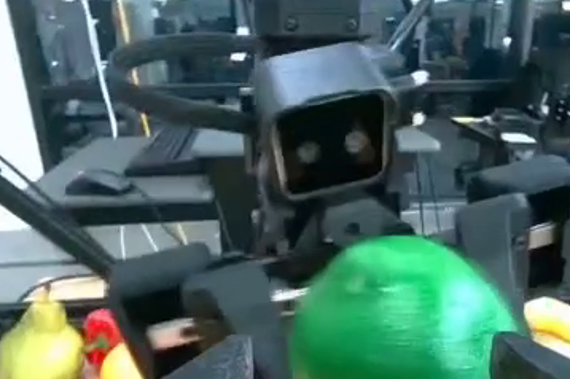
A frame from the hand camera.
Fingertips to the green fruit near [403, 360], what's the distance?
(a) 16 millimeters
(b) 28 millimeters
(b)
